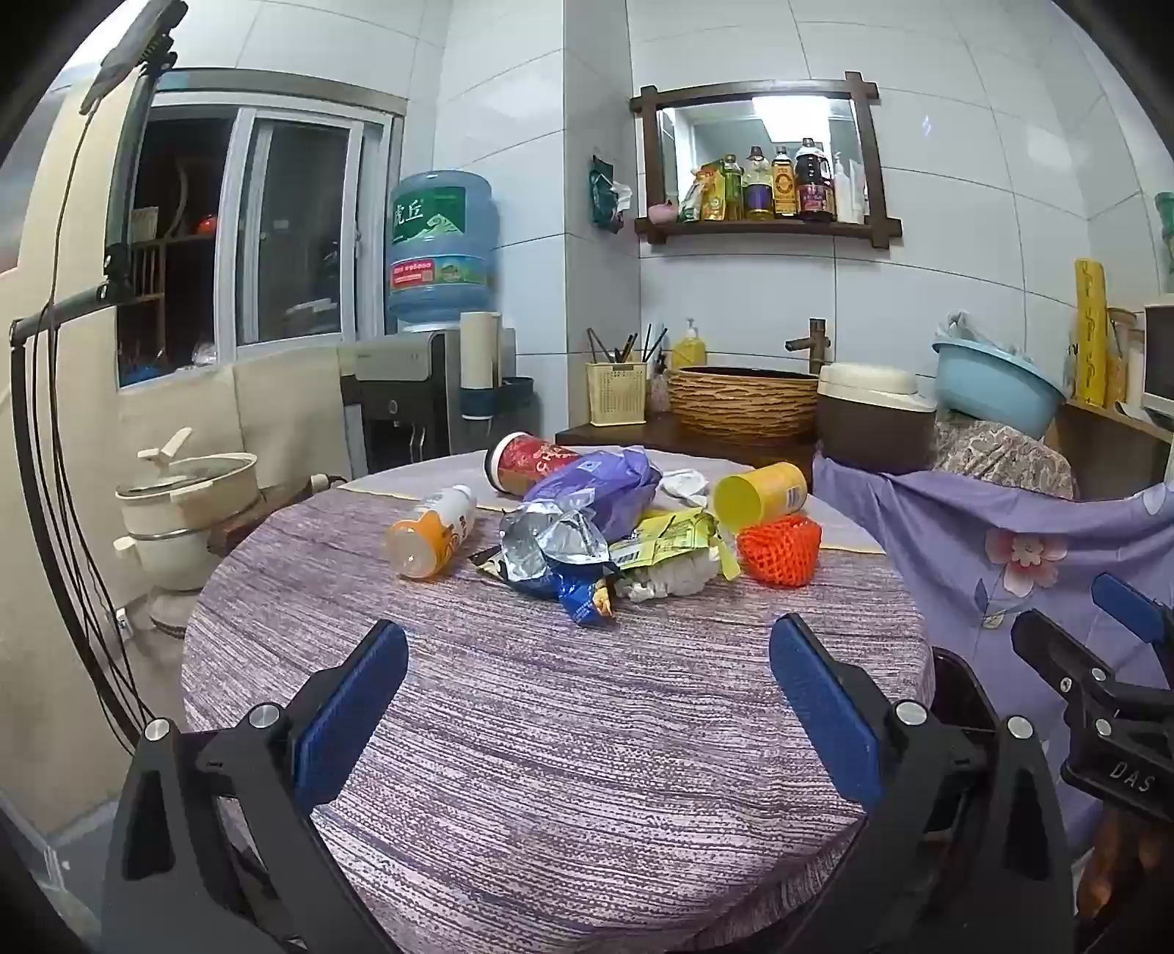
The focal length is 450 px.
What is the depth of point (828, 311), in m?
1.035
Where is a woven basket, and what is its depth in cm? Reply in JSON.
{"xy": [742, 400], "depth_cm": 83.3}
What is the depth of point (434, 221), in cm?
85.9
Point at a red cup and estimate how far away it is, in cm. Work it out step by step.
Pixel: (531, 461)
Edge pixels: (489, 483), (550, 441)
Size in pixels = √((550 − 489)² + (483 − 441)²) = 74 px
Actual size ≈ 9.8 cm
Depth = focal length × actual size ÷ size in pixels = 450 × 9.8 ÷ 74 = 59.6 cm
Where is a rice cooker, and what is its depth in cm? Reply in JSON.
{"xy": [872, 418], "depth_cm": 65.5}
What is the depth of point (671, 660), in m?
0.296
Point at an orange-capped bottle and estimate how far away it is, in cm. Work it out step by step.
Pixel: (434, 531)
Edge pixels: (416, 508), (452, 559)
Size in pixels = √((452 − 416)² + (559 − 508)²) = 62 px
Actual size ≈ 5.7 cm
Depth = focal length × actual size ÷ size in pixels = 450 × 5.7 ÷ 62 = 41.4 cm
